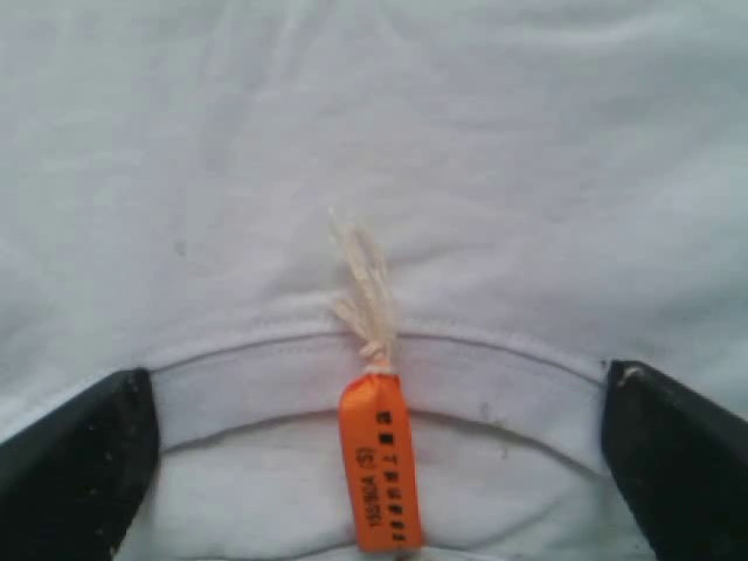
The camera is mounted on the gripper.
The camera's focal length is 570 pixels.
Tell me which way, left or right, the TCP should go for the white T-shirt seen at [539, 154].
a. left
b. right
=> b
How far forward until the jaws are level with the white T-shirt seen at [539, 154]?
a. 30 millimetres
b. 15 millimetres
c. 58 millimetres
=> b
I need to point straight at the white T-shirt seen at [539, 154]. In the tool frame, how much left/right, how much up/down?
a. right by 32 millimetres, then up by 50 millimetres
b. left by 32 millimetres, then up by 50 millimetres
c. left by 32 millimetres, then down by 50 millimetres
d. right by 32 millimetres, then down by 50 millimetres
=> a
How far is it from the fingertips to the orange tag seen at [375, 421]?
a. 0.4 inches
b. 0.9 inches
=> a
